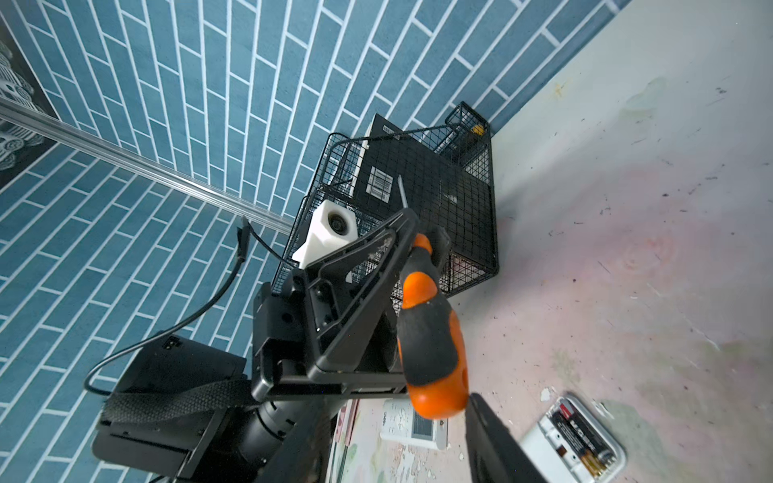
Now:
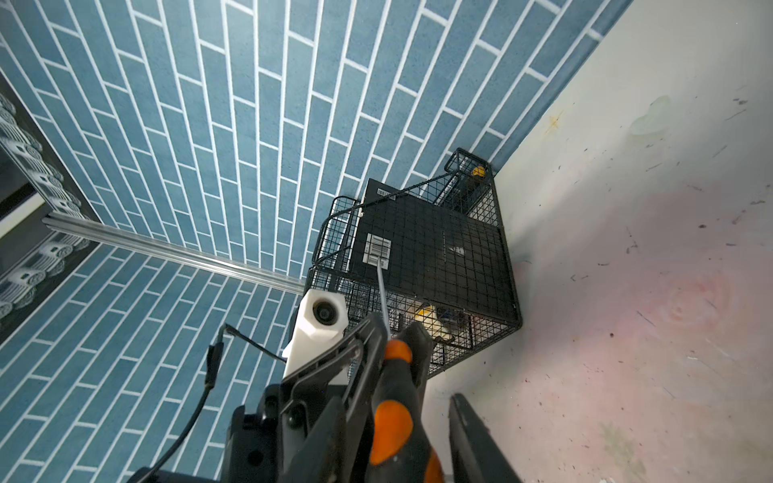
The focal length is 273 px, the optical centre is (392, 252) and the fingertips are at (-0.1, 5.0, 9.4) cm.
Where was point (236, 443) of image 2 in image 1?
[270, 305]
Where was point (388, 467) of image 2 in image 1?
[422, 307]
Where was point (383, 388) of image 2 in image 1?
[412, 265]
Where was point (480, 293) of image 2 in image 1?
[467, 239]
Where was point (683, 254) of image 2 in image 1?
[645, 216]
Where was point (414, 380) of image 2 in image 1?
[434, 264]
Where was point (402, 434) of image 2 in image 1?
[430, 291]
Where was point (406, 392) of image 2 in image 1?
[430, 269]
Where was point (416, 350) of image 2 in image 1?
[436, 247]
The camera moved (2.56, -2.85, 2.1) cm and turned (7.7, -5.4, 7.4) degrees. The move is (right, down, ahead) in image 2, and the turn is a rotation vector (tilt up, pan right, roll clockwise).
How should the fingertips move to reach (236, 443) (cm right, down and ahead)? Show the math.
Match in image 1: (270, 305)
Lens distortion: small, but non-square pixels can throw off triangulation
Estimated depth: about 12.5 cm
Right of the camera: about -7.2 cm
Down from the camera: about 8.2 cm
From the fingertips = (right, down, depth) - fingertips = (-7.2, 8.2, 12.5) - (-0.1, 5.0, 9.4) = (-7.1, 3.2, 3.1) cm
Between the fingers? no
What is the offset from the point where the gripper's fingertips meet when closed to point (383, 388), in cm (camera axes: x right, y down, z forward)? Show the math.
Match in image 1: (412, 265)
Lens distortion: small, but non-square pixels can throw off triangulation
Estimated depth: about 10.8 cm
Right of the camera: about -0.4 cm
Down from the camera: about 5.0 cm
From the fingertips = (right, down, depth) - fingertips = (-0.4, 5.0, 10.8) - (-0.1, 5.0, 9.4) = (-0.3, 0.0, 1.4) cm
Between the fingers? maybe
